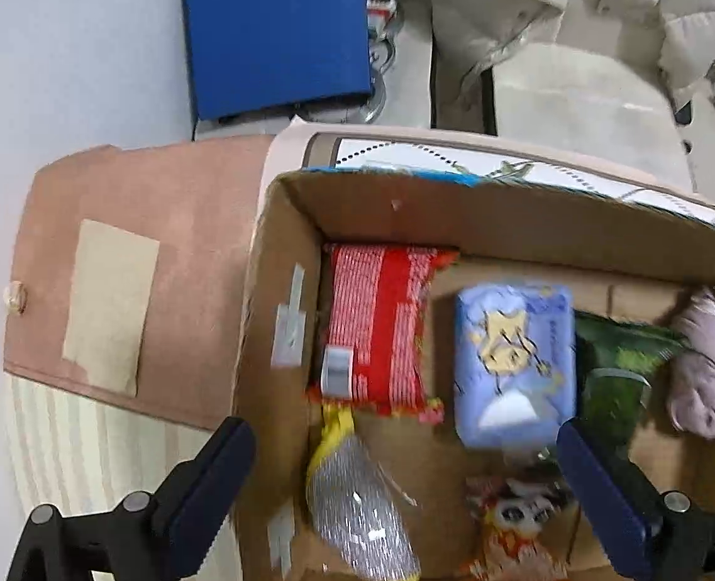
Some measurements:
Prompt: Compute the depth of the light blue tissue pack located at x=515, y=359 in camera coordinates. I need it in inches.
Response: 8 in

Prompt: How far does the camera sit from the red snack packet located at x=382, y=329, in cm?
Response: 21 cm

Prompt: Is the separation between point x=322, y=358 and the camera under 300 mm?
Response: Yes

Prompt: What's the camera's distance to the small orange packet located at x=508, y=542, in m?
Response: 0.18 m

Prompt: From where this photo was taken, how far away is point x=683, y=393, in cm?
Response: 18 cm

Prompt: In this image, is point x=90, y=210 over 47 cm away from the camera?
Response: No

